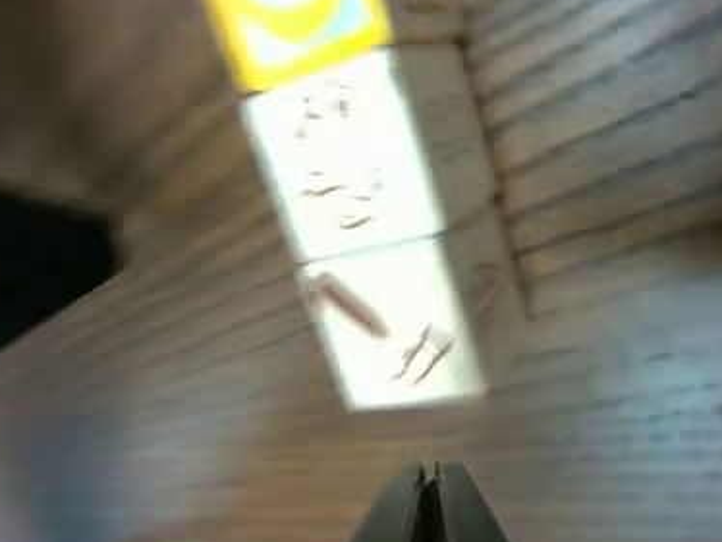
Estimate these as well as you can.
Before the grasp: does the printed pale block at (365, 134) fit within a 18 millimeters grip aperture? no
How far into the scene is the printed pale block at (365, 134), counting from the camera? Estimated at 10 centimeters.
